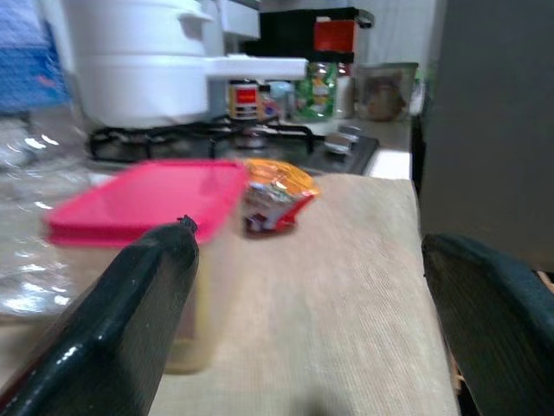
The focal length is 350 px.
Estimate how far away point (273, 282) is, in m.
0.206
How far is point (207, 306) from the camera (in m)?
0.142
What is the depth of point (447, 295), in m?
0.088
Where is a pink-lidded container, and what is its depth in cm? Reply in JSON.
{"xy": [102, 220], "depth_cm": 12.9}
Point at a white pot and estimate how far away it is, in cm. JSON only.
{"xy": [139, 17], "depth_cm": 44.9}
